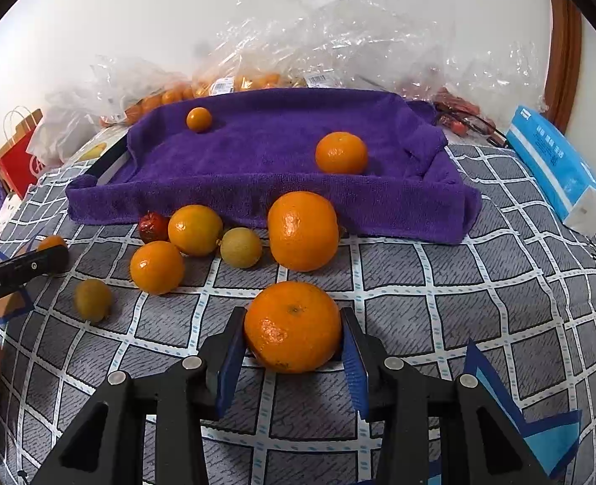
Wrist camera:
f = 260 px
1. Tell me how far into the scene the purple-towel-lined tray at pixel <272, 152> sits, measured from the camera. Answer in millimeters. Use a full sentence.
Along the camera's viewing axis, the purple-towel-lined tray at pixel <272, 152> is 227 millimeters out.
2. Depth reading at the mandarin at pixel <293, 326>? Answer in millimeters. Use a full sentence.
The distance from the camera to the mandarin at pixel <293, 326> is 96 millimeters.
3. which is nearer, the point at <251, 101> or the point at <289, 423>
Use a full sentence.
Between the point at <289, 423> and the point at <251, 101>, the nearer to the camera turns out to be the point at <289, 423>.
4. What distance separates the point at <77, 259> from the mandarin at pixel <293, 326>? Answer in millimeters. Use a full sentence.
From the point at <77, 259> to the mandarin at pixel <293, 326> it is 195 millimeters.
